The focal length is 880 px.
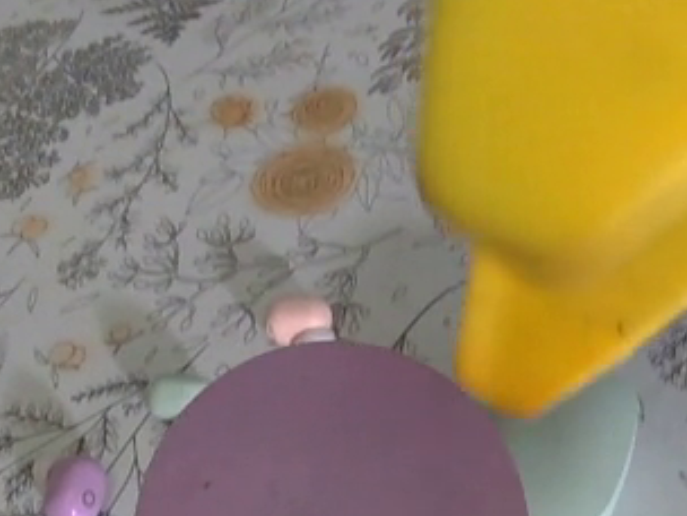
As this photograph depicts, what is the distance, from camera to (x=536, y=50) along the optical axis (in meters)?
0.062

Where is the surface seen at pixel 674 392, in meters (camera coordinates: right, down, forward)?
(0.093, 0.038, 0.248)

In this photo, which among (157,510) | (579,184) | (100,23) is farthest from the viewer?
(100,23)

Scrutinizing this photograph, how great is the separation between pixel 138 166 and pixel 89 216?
0.030 metres

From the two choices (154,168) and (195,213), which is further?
(154,168)

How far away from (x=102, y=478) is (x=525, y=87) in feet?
0.691

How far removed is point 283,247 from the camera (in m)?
0.308

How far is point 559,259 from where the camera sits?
67 mm

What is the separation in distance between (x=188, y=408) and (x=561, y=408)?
148 mm

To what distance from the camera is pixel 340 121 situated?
35.2 cm

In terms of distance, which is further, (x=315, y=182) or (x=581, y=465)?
(x=315, y=182)

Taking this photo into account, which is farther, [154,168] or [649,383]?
[154,168]

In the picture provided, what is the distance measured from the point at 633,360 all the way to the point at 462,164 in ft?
0.680

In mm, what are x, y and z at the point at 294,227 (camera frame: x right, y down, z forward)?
(-17, -10, 314)

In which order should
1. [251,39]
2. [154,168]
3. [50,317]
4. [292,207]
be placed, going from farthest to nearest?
[251,39], [154,168], [292,207], [50,317]

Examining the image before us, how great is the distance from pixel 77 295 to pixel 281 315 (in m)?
0.082

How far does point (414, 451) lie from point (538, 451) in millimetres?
136

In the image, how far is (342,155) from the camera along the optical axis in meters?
0.337

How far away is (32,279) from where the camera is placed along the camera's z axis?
0.314m

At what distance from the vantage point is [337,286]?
29.2 cm

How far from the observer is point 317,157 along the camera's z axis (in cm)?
33.9

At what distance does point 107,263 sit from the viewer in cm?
31.5

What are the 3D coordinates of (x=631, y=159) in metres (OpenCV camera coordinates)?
(0.020, -0.007, 0.062)
